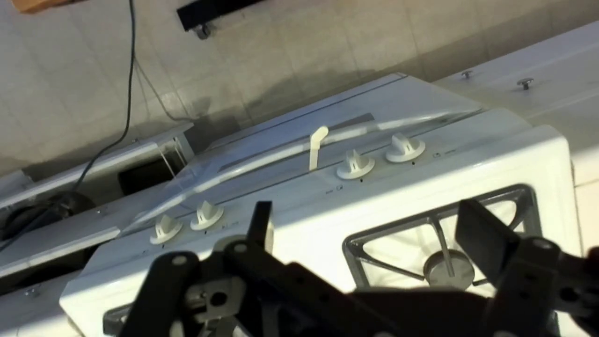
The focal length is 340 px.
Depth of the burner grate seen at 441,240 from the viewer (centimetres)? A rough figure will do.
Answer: 45 cm
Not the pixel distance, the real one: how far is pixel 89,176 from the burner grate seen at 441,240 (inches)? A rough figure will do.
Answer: 50 in
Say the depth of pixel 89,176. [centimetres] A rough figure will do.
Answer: 127 cm
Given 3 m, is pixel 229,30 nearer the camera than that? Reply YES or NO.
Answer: YES
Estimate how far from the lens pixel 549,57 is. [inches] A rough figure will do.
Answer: 35 in
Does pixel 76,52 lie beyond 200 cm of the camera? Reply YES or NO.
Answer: NO
